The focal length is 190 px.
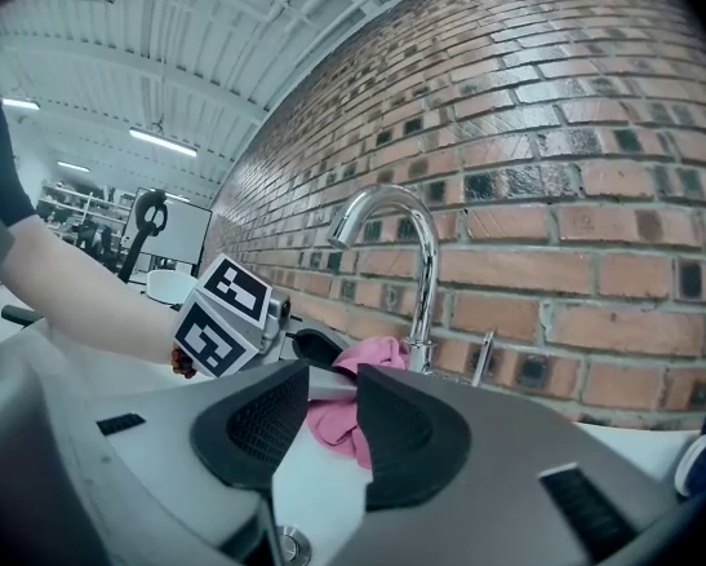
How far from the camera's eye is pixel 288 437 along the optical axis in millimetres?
87

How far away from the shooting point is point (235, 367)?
129 mm

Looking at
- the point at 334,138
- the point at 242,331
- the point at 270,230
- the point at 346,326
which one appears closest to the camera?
the point at 242,331

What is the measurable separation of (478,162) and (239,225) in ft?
4.392

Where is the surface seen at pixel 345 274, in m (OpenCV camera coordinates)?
(-0.017, -0.018, 0.417)

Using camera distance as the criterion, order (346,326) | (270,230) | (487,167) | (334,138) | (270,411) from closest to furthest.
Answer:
(270,411) → (487,167) → (346,326) → (334,138) → (270,230)

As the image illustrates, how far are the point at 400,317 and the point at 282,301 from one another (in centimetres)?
20.4

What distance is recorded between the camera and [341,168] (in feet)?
1.588

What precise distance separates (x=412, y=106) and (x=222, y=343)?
1.818 ft

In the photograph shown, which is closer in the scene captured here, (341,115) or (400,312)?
(400,312)

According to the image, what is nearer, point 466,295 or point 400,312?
point 466,295

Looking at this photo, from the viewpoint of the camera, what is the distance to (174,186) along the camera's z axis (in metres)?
3.232

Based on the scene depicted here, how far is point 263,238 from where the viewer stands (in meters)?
0.778

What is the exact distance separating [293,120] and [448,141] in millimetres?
1006

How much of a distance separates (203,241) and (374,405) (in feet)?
10.778

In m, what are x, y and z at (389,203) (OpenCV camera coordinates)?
(0.033, -0.069, 0.163)

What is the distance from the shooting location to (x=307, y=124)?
2.326 feet

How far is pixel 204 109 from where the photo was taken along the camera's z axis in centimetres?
155.0

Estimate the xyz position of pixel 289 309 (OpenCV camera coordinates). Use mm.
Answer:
(-66, 28, 198)

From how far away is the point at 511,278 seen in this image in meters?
0.217

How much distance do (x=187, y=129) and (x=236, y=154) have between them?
0.919 meters

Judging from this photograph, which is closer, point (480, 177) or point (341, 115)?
point (480, 177)

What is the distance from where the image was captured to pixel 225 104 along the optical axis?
138.9 centimetres
